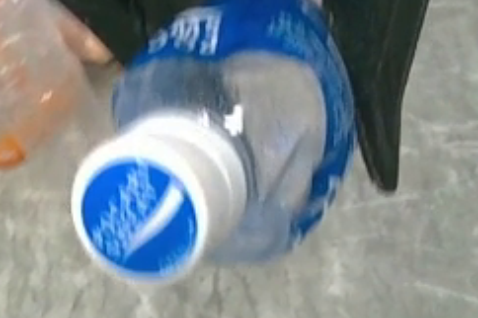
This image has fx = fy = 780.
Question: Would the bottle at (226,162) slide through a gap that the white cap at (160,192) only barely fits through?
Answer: no

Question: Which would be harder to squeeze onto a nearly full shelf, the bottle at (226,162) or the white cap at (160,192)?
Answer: the bottle

